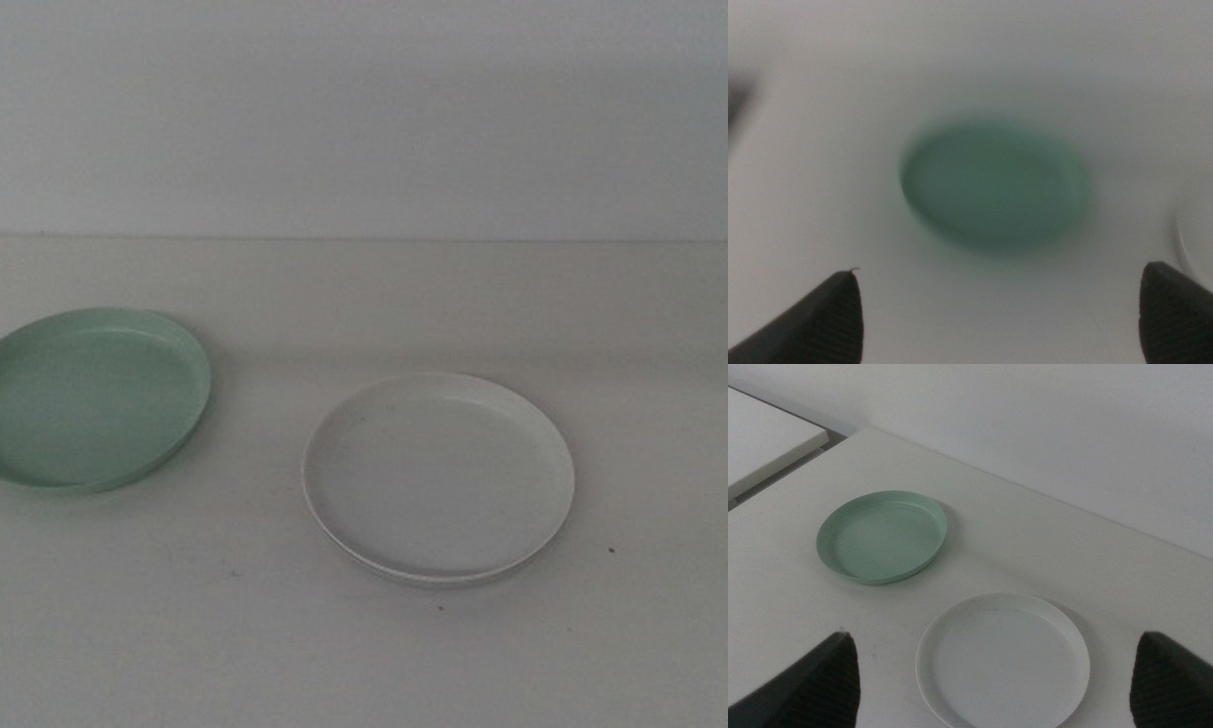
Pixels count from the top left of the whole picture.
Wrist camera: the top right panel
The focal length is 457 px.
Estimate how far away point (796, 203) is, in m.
0.449
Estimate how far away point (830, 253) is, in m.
0.412
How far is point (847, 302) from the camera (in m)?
0.107
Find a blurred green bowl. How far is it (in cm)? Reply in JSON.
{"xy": [995, 185], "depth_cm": 49.5}
